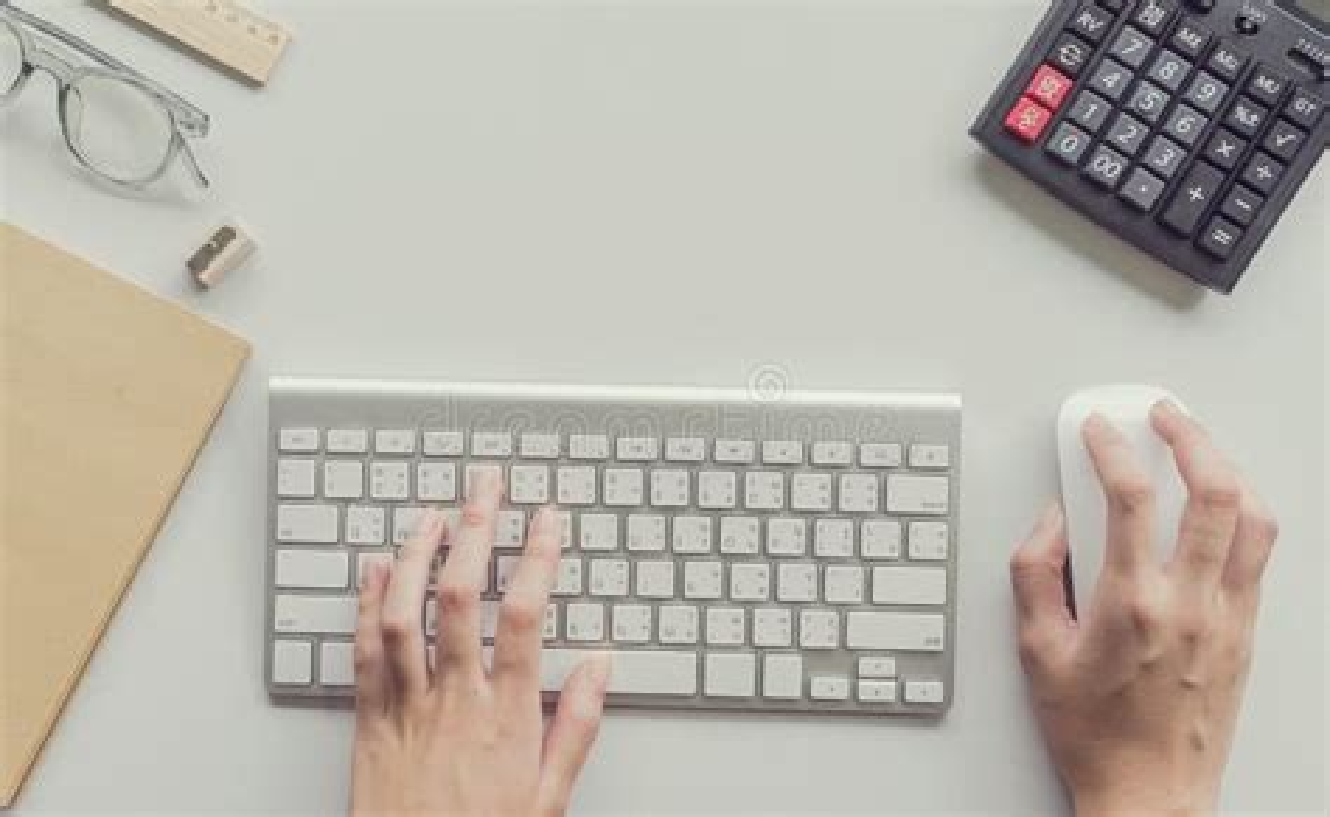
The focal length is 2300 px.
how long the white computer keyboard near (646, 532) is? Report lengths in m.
0.283 m
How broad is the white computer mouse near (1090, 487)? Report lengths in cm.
5.1 cm
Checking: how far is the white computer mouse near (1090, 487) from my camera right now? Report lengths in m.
0.943 m
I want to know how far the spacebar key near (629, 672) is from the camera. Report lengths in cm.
94.5 cm
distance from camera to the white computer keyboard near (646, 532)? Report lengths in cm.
94.2 cm
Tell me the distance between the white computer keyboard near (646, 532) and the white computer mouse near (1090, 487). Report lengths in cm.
18.3 cm
